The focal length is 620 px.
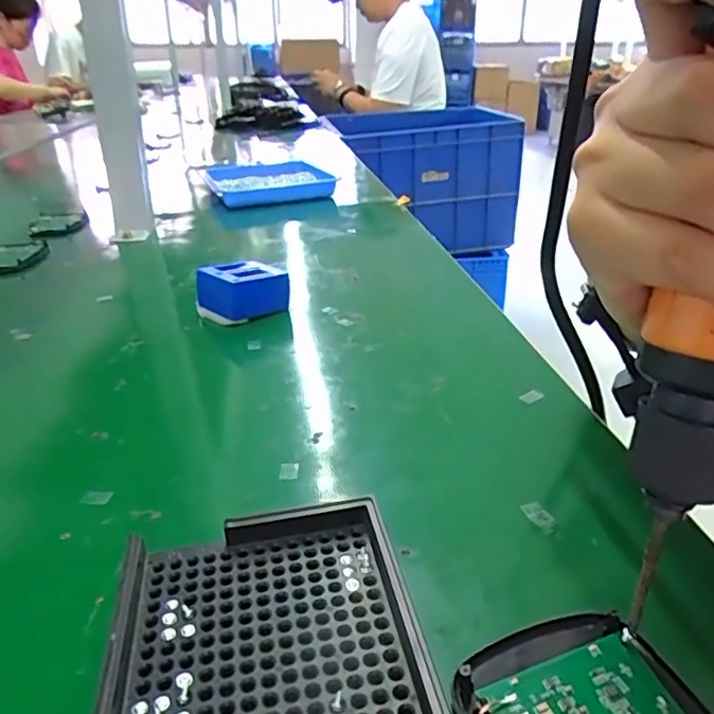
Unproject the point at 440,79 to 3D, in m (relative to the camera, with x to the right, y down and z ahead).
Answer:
(0.309, -1.031, 2.320)

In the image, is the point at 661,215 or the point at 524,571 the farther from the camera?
the point at 524,571

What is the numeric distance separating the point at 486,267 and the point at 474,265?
1.87 inches

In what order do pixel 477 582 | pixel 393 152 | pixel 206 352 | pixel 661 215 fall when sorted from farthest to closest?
pixel 393 152 → pixel 206 352 → pixel 477 582 → pixel 661 215

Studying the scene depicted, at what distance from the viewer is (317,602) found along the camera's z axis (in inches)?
8.05

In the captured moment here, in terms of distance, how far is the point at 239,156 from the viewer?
6.006ft

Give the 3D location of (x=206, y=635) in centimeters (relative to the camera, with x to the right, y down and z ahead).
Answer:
(-4.7, 8.7, 19.5)

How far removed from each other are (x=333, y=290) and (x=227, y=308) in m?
0.100

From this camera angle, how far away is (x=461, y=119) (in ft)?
5.934

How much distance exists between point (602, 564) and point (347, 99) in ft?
7.603

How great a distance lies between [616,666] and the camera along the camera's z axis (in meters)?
0.187

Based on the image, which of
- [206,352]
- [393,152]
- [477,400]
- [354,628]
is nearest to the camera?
[354,628]

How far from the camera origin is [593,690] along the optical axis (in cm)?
18.1

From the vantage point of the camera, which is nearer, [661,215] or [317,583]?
[661,215]

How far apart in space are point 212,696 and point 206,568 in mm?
51

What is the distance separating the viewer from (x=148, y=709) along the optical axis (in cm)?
17.4

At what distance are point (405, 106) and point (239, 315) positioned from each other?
1.986 metres

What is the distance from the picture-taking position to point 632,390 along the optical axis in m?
0.269

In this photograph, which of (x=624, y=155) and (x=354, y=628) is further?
(x=354, y=628)

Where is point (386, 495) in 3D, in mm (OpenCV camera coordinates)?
(13, 61, 277)

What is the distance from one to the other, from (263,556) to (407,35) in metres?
2.332

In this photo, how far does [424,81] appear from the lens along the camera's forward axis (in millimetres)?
2260

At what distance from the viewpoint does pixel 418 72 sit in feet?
7.296
